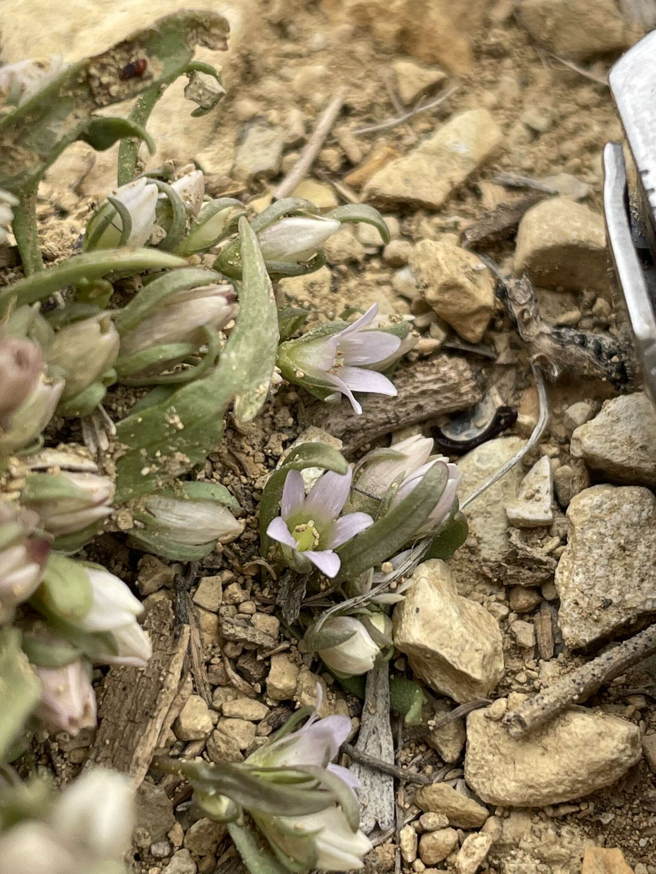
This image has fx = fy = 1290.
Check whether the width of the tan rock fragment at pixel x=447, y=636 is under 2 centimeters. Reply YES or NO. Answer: YES
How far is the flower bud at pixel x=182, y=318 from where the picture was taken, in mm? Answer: 126
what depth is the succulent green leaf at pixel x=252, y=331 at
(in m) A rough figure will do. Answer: 0.13
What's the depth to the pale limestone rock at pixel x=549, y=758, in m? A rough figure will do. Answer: 0.13
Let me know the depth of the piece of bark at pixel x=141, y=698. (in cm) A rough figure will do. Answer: 13
